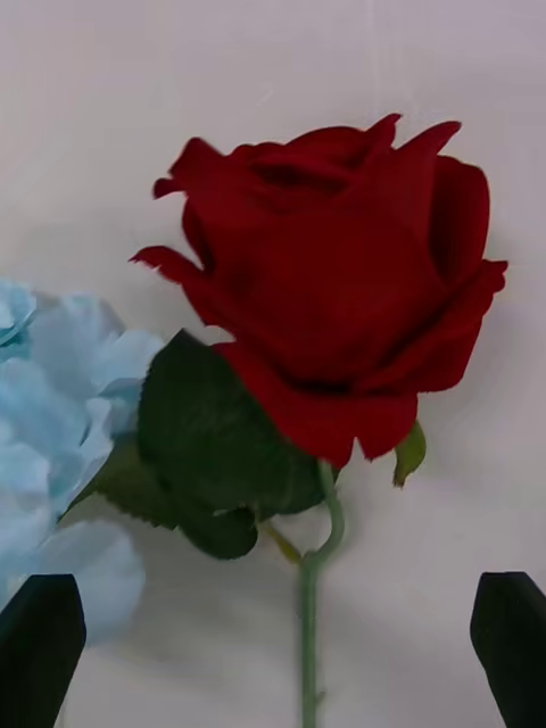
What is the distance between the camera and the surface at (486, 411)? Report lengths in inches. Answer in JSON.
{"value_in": 5.4}

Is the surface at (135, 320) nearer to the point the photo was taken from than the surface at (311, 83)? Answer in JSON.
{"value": false}

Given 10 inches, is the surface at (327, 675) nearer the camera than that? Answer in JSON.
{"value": true}

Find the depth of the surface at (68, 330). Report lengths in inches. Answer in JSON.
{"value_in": 6.2}

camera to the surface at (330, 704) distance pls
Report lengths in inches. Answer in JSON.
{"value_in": 7.0}

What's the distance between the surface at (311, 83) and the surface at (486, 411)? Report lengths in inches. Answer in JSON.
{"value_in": 4.5}

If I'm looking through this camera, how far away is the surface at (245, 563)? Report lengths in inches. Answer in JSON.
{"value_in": 7.0}

